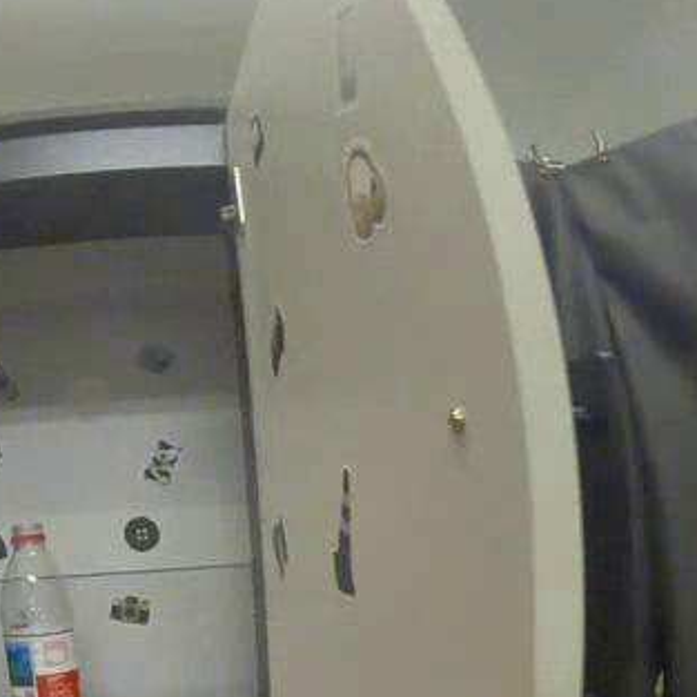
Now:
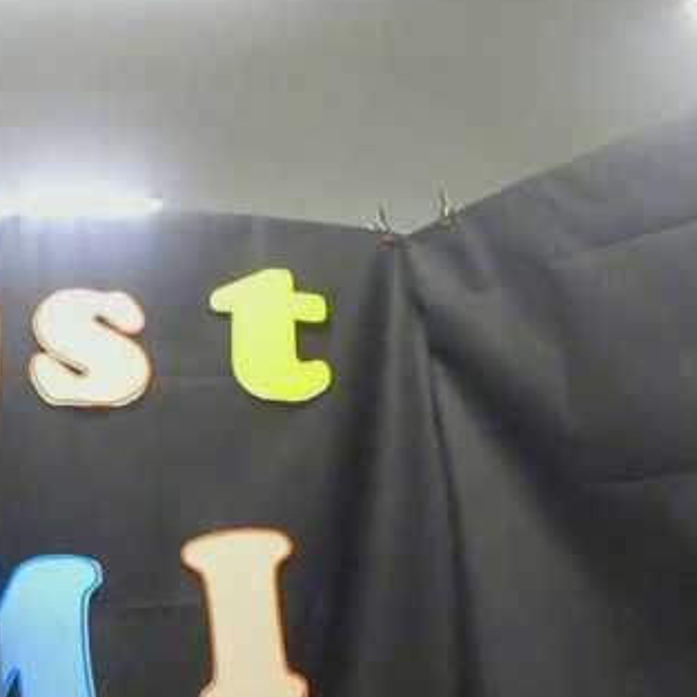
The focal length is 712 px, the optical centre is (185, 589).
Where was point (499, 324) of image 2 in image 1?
[667, 251]
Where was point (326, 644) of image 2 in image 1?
hidden
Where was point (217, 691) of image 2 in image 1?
hidden
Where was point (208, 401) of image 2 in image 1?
hidden
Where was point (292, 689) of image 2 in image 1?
hidden
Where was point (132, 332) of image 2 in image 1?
hidden
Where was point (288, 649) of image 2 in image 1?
hidden
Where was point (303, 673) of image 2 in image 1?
hidden
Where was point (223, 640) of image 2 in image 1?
hidden
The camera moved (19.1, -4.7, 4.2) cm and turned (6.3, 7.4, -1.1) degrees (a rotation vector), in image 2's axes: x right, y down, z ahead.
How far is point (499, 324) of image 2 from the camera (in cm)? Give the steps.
In image 1: (667, 251)
Lens distortion: too large to triangulate
Depth ≈ 91.5 cm
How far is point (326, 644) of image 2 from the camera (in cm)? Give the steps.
In image 1: hidden, so can't triangulate
Depth ≈ 105.3 cm
